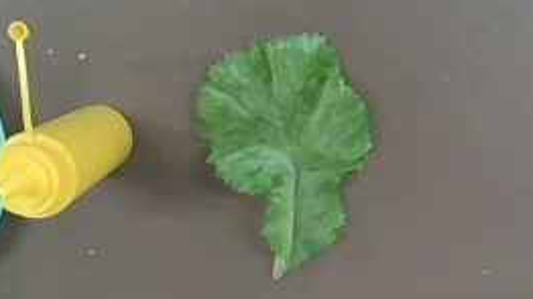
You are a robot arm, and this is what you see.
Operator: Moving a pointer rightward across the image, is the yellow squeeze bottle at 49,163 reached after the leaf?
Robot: no
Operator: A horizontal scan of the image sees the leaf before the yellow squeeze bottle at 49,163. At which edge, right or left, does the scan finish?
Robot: left
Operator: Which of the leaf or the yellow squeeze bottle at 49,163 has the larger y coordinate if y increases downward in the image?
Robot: the yellow squeeze bottle
